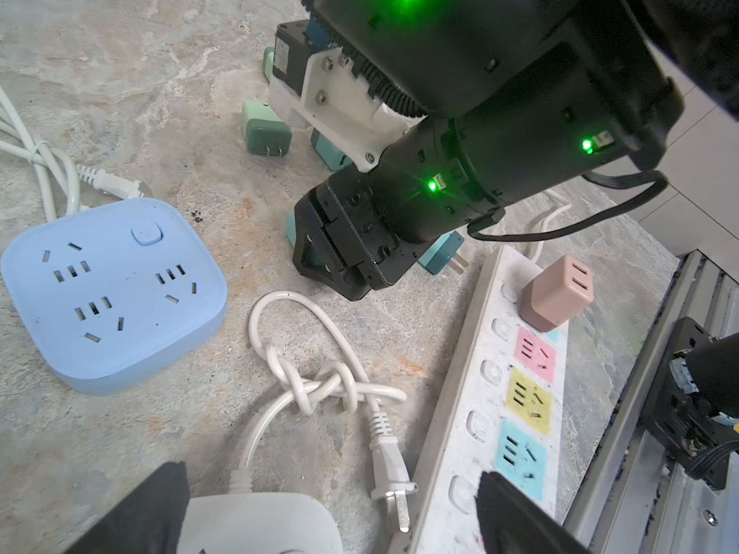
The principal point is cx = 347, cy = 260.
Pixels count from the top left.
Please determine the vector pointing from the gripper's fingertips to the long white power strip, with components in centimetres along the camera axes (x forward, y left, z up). (12.9, -10.9, -3.4)
